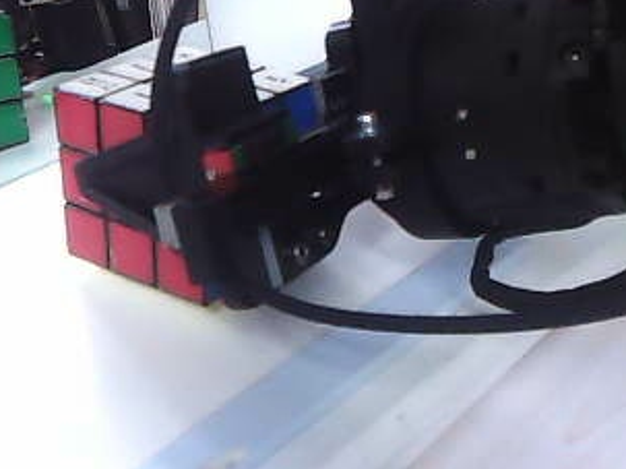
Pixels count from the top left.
Query: Tell me the distance from the camera to pixel [350, 374]. In centimetres, please.
Result: 26.5 centimeters, roughly.
Query: Is pixel [27, 182] farther from the camera than pixel [269, 418], or is it the other way around?
Result: Pixel [27, 182] is the farther one.
Query: Guess how far pixel [294, 147] is from the lens. In centimetres, please.
Result: Around 21.3 centimeters.
Query: Is it more than 32 centimeters from the camera to pixel [519, 205]?
Result: no
Query: Checking: how far is pixel [542, 215] from my camera right now in centimetres?
Result: I'd say 21.3 centimeters.
Query: What is the distance between pixel [350, 374] and pixel [519, 205], measured point to point in centimetres?
Result: Just about 7.8 centimeters.
